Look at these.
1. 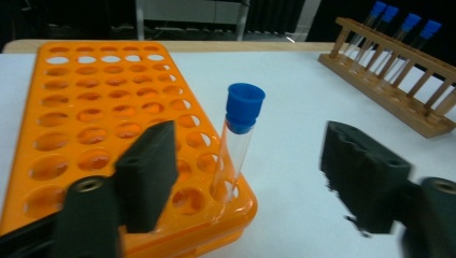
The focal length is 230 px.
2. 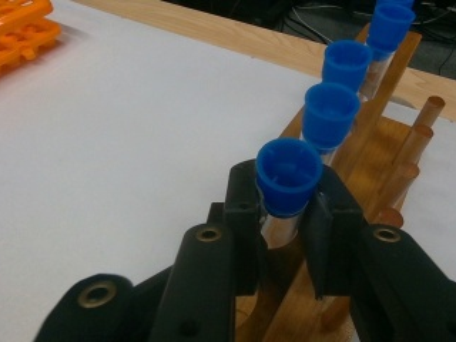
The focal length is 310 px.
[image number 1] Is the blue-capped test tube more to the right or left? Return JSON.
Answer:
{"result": "right"}
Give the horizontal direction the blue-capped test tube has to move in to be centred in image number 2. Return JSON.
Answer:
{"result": "left"}
